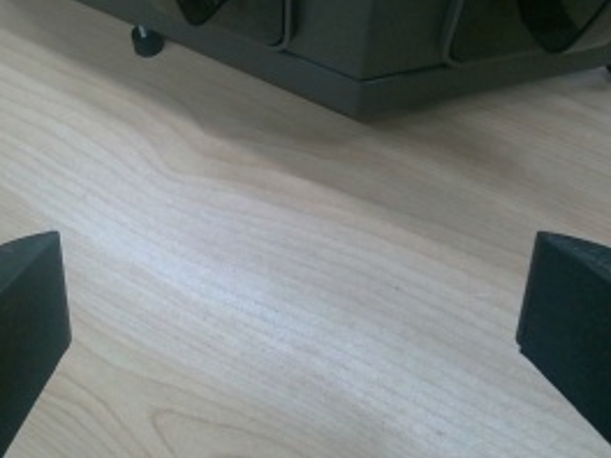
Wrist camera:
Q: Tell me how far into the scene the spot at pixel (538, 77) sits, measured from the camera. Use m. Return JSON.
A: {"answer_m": 0.223}
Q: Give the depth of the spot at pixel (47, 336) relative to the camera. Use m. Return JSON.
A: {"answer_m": 0.079}
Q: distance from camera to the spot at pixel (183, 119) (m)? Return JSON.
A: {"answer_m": 0.233}
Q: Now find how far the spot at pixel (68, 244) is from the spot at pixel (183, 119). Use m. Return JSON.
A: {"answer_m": 0.078}
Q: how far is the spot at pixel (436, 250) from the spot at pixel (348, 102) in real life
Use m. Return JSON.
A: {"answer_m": 0.068}
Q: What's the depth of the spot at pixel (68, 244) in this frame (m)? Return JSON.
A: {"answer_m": 0.204}
